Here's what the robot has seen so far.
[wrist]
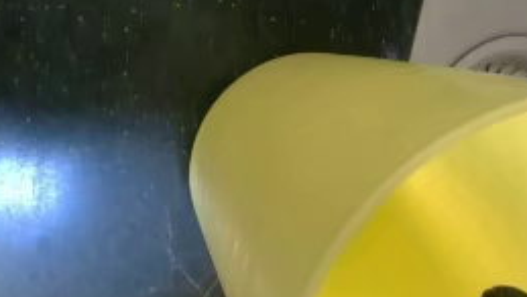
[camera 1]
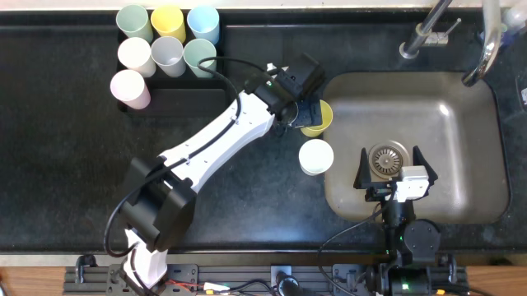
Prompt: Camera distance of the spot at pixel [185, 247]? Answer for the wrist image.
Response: 185 mm

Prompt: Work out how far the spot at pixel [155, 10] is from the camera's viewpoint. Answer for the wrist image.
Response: 162 mm

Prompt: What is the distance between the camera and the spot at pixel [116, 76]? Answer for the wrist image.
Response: 163 mm

